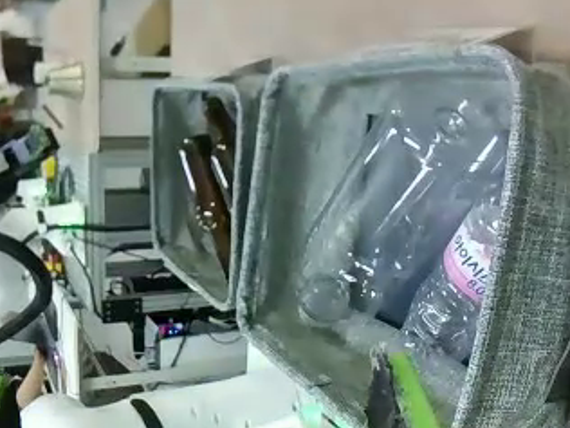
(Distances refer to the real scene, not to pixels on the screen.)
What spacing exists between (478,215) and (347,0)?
248 mm

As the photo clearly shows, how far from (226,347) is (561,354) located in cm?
204.8

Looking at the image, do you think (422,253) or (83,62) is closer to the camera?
(422,253)

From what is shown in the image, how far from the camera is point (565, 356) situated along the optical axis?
12.59 inches

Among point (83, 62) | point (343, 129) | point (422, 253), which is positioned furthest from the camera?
point (83, 62)

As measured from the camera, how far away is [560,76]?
314mm

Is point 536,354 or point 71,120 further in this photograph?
point 71,120

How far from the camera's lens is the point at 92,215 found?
2.128m

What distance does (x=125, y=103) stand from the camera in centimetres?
259.5

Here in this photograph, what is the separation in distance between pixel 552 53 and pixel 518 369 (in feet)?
0.627

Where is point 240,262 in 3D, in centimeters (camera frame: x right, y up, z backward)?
(-4.1, -4.5, -61.0)

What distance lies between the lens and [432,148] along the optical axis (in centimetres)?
47.2

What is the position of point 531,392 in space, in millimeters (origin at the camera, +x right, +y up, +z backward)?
(129, -90, -315)

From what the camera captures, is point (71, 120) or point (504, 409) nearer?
point (504, 409)

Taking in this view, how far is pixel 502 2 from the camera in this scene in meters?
0.407

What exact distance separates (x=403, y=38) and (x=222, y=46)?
35.8cm

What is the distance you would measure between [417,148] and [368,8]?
0.447 ft

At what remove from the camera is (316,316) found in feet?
1.835

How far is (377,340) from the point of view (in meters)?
0.509

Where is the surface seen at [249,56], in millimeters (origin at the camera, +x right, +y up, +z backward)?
(-37, 180, -742)

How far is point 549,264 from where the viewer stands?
305 mm

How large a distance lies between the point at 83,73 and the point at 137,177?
1.484 ft

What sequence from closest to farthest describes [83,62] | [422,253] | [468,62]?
[468,62] < [422,253] < [83,62]
